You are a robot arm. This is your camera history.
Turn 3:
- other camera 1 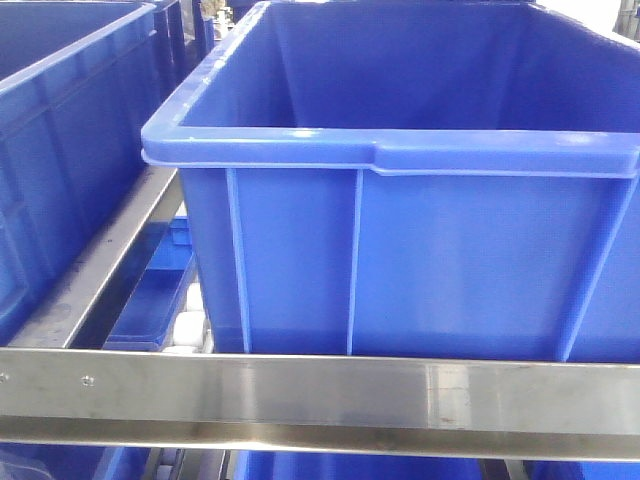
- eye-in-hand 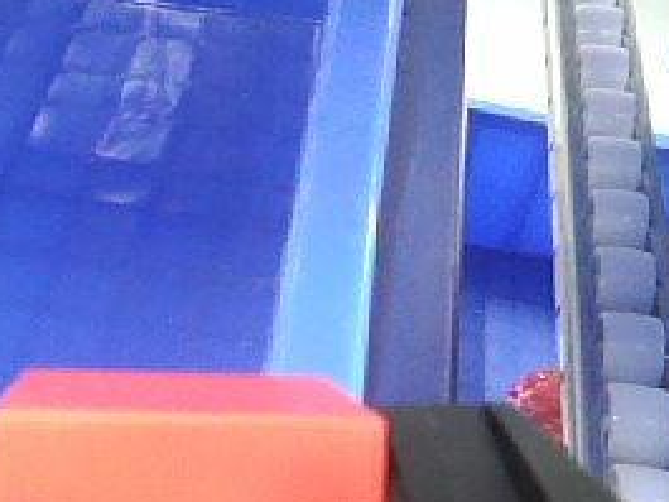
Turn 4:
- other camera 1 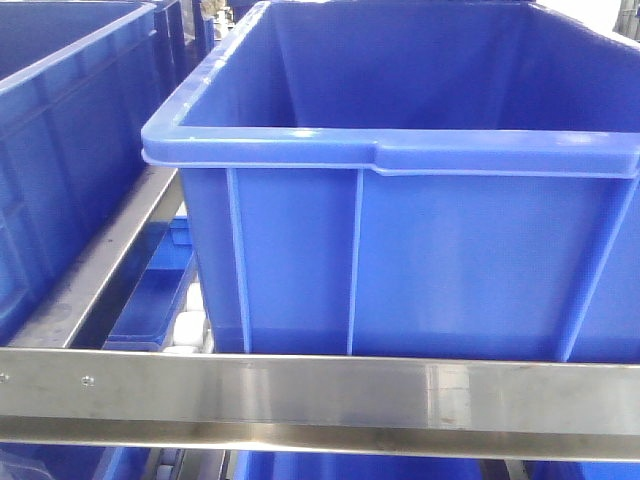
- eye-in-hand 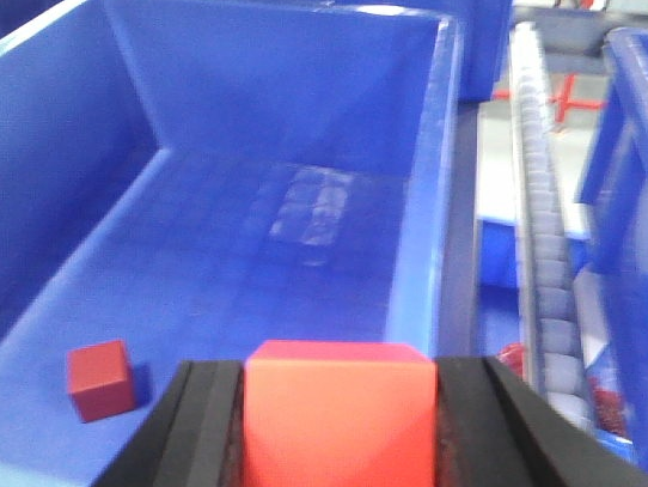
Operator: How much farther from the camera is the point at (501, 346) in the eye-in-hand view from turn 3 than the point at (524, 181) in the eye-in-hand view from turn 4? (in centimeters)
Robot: 55.5
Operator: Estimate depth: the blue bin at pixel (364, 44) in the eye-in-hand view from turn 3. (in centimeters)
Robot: 33.2
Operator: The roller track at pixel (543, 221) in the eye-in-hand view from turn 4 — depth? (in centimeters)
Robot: 58.9
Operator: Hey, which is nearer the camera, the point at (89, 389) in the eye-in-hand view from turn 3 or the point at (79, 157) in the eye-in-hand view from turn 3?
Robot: point at (89, 389) in the eye-in-hand view from turn 3
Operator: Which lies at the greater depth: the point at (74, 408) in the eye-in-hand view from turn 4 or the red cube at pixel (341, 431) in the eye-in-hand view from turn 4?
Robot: point at (74, 408) in the eye-in-hand view from turn 4
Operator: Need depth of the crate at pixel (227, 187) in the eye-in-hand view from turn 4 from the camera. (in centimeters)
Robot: 60.7
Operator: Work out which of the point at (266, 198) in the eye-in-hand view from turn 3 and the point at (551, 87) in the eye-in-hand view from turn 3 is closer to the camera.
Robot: point at (266, 198) in the eye-in-hand view from turn 3
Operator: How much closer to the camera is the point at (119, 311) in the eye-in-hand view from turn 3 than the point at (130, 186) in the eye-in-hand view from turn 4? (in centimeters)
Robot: 13.7
